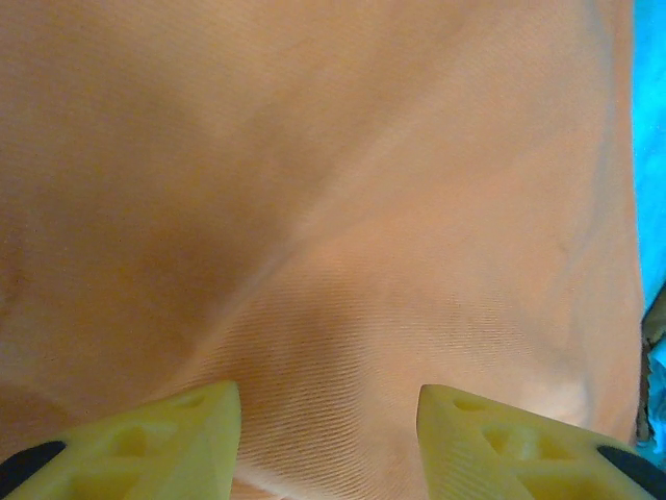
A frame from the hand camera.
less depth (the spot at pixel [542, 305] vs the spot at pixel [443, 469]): spot at pixel [443, 469]
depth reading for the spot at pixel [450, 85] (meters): 0.140
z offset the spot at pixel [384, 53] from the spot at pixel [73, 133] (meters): 0.040
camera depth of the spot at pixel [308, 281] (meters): 0.122
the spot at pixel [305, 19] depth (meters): 0.101
